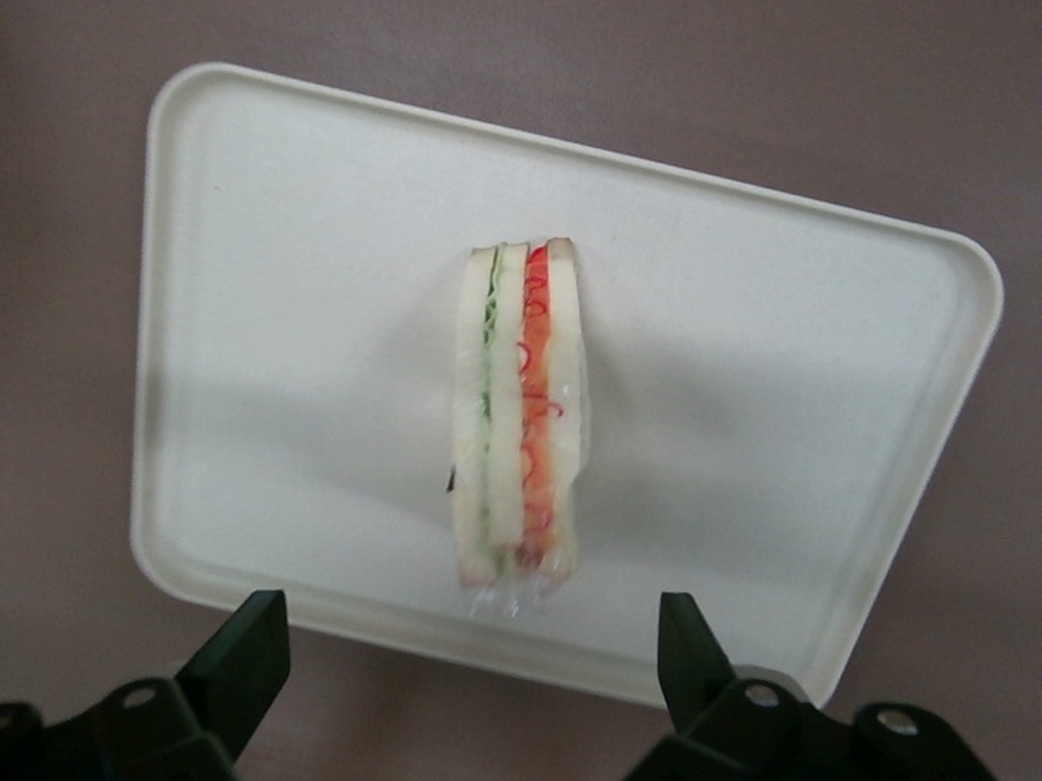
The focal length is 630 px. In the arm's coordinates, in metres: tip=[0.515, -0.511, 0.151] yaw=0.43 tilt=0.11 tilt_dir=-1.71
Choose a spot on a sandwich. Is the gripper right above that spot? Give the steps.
Sandwich: pixel (523, 414)
Where the gripper would land: (504, 482)
Error right in the picture ~ 0.008 m
Error up in the picture ~ 0.026 m
Picture right, in the arm's axes = (cos(yaw), sin(yaw)) = (cos(0.43), sin(0.43)) = (0.909, 0.417)
Picture up, in the arm's axes = (-sin(yaw), cos(yaw)) = (-0.417, 0.909)
Move = error right * picture right + error up * picture up = 0.008 * (0.909, 0.417) + 0.026 * (-0.417, 0.909) = (-0.004, 0.027) m
Goal = tip + move = (0.515, -0.511) + (-0.004, 0.027) = (0.511, -0.484) m
Length of the move = sqrt((-0.004)**2 + 0.027**2) = 0.027 m
Lined up (within 0.02 m)? 0.027 >= 0.02, so no
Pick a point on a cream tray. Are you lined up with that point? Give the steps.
Cream tray: pixel (293, 293)
Where the gripper would land: (504, 482)
Error right in the picture ~ -0.103 m
Error up in the picture ~ 0.066 m
Picture right, in the arm's axes = (cos(yaw), sin(yaw)) = (cos(0.43), sin(0.43)) = (0.909, 0.417)
Picture up, in the arm's axes = (-sin(yaw), cos(yaw)) = (-0.417, 0.909)
Move = error right * picture right + error up * picture up = -0.103 * (0.909, 0.417) + 0.066 * (-0.417, 0.909) = (-0.121, 0.017) m
Goal = tip + move = (0.515, -0.511) + (-0.121, 0.017) = (0.394, -0.494) m
Length of the move = sqrt((-0.121)**2 + 0.017**2) = 0.122 m
Lined up (within 0.02 m)? 0.122 >= 0.02, so no
